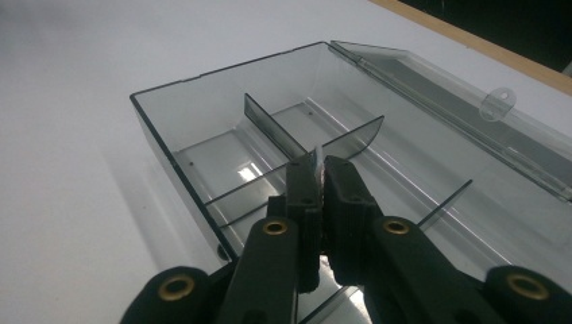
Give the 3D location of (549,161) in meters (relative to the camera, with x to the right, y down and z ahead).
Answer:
(0.179, 0.000, 0.198)

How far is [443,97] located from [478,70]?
3.20 inches

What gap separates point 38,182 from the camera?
152 millimetres

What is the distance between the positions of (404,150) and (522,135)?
0.115m

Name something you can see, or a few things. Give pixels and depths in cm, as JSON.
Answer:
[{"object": "box", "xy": [203, 135], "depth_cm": 17.9}]

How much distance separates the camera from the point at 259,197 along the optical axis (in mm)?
145

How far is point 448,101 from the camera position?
0.236 meters

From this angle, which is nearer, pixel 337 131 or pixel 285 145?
pixel 285 145

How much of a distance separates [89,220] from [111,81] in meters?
0.120

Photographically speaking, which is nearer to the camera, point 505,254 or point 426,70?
point 505,254

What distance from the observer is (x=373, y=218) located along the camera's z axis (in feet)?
0.241

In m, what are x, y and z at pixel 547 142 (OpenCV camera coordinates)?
(0.191, -0.014, 0.212)

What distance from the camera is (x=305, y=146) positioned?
0.188 m

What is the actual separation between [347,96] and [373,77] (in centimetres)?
2.5

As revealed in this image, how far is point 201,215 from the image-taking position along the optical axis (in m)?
0.102

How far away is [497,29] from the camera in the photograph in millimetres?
1596

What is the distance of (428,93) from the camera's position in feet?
0.789
